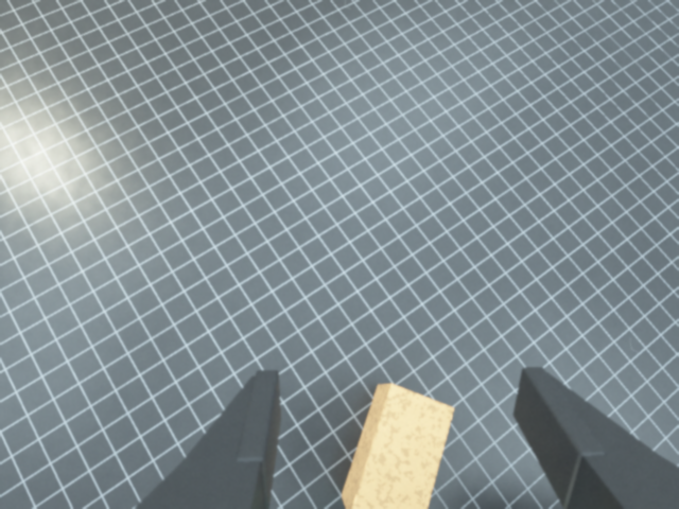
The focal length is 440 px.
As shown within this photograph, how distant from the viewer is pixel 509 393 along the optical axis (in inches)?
11.32

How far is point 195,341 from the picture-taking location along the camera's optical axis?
0.924ft

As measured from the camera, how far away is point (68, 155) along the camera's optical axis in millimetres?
314

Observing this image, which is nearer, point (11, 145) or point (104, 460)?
point (104, 460)

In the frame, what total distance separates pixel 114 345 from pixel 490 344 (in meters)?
0.247

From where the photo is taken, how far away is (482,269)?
12.29 inches

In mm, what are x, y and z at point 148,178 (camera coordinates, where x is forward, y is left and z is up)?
(313, 138, 54)

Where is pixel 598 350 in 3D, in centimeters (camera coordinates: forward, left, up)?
(30.1, -17.9, -6.6)

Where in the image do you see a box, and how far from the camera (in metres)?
(398, 451), 0.228 metres

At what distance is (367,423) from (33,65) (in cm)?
36.0

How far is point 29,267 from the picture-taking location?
28.8 cm

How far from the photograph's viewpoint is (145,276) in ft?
0.958

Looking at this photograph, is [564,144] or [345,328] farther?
[564,144]

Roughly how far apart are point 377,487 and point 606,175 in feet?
0.954

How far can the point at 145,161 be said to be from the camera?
0.317 metres

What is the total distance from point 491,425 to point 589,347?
0.090 meters

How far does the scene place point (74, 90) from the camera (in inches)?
12.98

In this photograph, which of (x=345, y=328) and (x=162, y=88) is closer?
(x=345, y=328)
